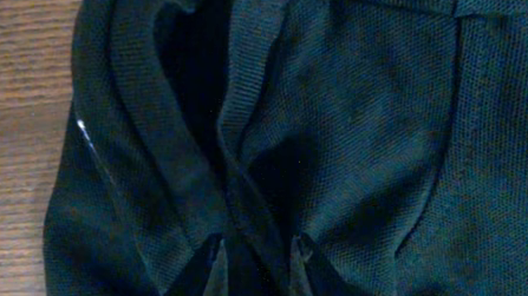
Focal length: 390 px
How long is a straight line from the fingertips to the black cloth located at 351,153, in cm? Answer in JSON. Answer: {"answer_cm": 3.9}
